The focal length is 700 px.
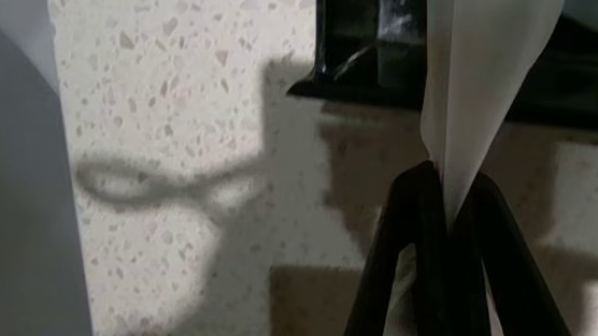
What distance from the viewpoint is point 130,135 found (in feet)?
0.771

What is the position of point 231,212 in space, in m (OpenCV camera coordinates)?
(-0.021, 0.015, 0.232)

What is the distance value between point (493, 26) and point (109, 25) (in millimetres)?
142

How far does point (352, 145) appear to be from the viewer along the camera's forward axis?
20.9 cm

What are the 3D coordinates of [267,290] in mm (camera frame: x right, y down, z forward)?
(-10, 42, 237)

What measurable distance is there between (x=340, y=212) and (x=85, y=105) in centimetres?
8.9

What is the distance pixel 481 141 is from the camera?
116mm

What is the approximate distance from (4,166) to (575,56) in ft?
3.401

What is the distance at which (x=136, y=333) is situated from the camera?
0.863 feet

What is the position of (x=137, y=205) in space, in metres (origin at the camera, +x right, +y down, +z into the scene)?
(-0.054, 0.013, 0.244)

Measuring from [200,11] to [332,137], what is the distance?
0.053 metres

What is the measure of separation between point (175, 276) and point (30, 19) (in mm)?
334

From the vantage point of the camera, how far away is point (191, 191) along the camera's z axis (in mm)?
234

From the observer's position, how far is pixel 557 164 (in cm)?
19.4

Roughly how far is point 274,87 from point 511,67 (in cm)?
10.5

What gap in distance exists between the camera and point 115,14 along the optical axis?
223 mm

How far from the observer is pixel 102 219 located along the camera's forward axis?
251 millimetres

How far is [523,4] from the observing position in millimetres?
116
